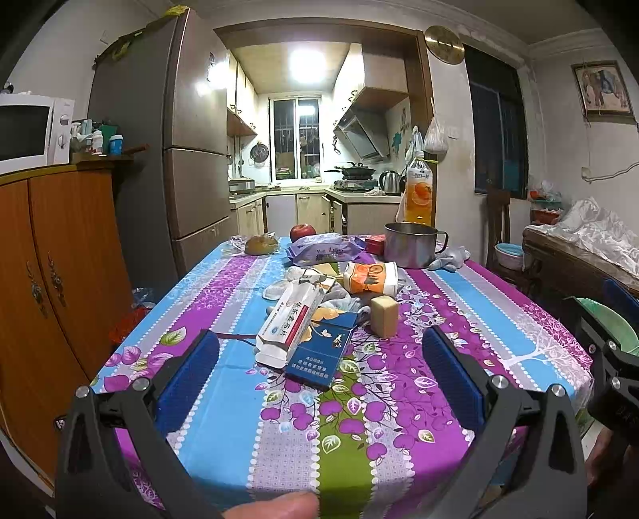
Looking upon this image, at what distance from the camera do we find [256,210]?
2388 mm

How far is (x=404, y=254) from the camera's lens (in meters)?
0.555

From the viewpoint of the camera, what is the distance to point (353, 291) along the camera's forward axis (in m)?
0.361

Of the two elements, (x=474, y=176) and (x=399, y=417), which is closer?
(x=399, y=417)

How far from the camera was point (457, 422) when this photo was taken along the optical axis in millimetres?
176

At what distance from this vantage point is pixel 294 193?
10.046ft

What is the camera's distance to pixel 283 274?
545 mm

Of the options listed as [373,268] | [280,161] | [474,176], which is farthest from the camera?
[280,161]

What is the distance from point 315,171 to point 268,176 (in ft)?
2.359

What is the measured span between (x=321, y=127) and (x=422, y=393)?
377.1 cm

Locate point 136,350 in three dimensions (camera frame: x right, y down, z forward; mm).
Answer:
(-278, 131, 271)

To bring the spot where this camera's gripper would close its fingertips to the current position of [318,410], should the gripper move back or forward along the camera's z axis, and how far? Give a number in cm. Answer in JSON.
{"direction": "forward", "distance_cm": 8.2}

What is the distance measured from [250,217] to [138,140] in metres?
1.441

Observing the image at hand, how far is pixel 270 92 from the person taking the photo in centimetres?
292.8

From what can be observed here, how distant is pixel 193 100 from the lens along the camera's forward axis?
749mm

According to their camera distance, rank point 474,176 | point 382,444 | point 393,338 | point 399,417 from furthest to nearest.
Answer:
1. point 474,176
2. point 393,338
3. point 399,417
4. point 382,444

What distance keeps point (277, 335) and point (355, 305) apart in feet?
0.396

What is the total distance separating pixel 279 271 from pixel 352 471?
46.0cm

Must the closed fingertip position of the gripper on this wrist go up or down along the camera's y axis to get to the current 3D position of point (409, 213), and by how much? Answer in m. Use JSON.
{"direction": "up", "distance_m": 0.186}

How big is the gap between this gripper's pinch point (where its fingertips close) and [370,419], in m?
0.142

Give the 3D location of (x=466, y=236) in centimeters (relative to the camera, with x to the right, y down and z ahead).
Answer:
(108.1, -19.5, 159.3)

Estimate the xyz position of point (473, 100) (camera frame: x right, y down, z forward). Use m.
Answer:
(1.166, -1.256, 1.301)

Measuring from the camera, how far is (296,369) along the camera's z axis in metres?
0.252

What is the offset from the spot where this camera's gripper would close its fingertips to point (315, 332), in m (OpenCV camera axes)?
(-0.008, 0.048, 0.154)

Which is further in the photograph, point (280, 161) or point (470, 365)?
point (280, 161)

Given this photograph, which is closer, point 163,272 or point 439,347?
point 439,347

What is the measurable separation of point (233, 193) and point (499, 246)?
2.894 metres
